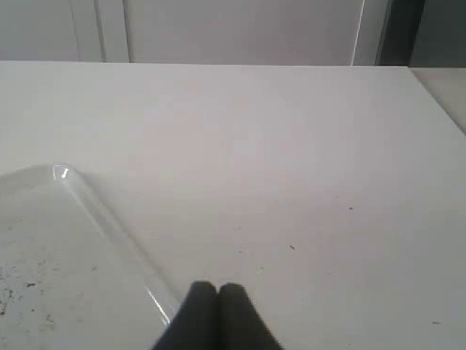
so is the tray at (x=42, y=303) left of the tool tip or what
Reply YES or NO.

YES

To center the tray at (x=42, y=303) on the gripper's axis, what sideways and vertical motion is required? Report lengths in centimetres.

left: 11.6 centimetres, down: 10.7 centimetres

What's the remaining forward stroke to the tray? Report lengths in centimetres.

17.2 centimetres

